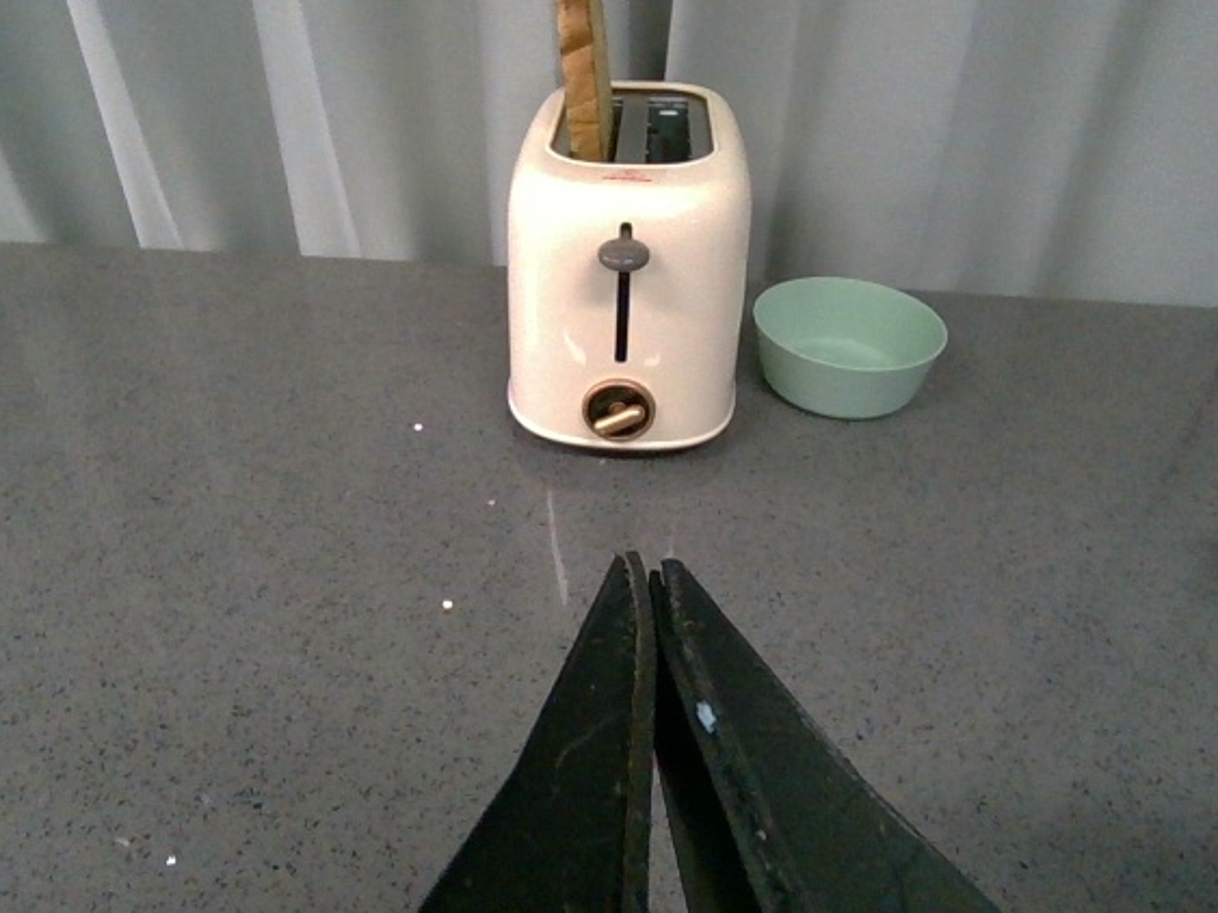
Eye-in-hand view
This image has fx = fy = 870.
Query: How much is the width of the green bowl, in centimeters?
Result: ~11.3 centimeters
Query: So how far is the cream toaster at pixel (628, 273) from the green bowl at pixel (846, 342), in centimeters?
Result: ~24.9 centimeters
